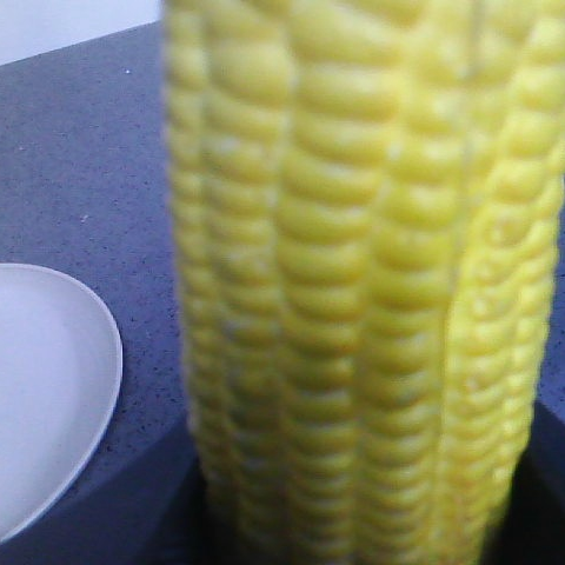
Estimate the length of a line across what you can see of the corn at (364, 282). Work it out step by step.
Actual size ≈ 4.8 cm
Edges: (179, 282), (552, 282)
Apparent size = 552 - 179 = 373 px
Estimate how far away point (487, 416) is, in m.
0.075
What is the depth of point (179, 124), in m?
0.064
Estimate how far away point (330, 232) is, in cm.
6.2
